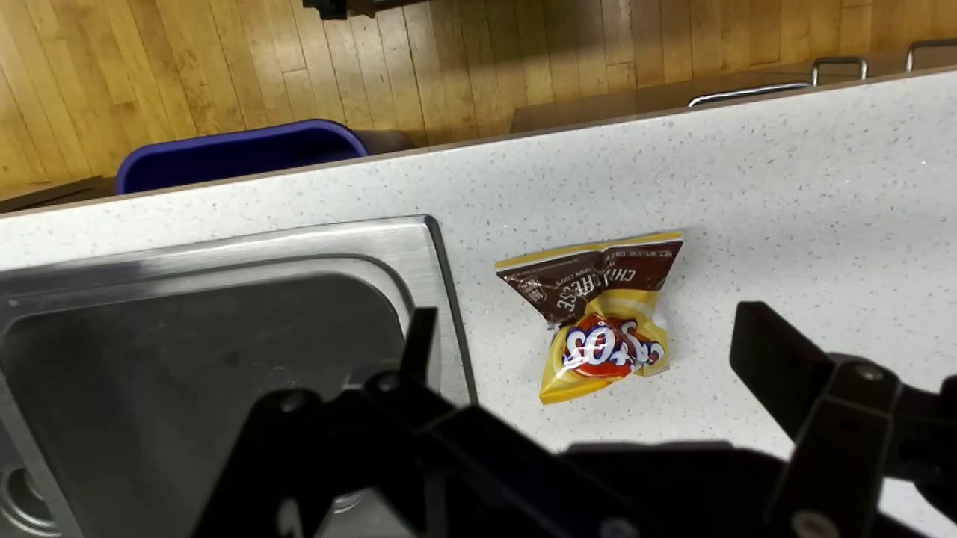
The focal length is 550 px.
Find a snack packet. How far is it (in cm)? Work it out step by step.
Pixel: (589, 285)
Edge pixels: (586, 244), (620, 378)
Apparent size = √((620 − 586)² + (378 − 244)²) = 138 px
Actual size ≈ 9.6 cm
Depth = focal length × actual size / apparent size = 550 × 9.6 / 138 = 38.3 cm
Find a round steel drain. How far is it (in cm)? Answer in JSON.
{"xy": [25, 510], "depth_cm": 72.2}
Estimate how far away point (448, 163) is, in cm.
38.9
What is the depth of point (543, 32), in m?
1.151
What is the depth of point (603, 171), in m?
0.384
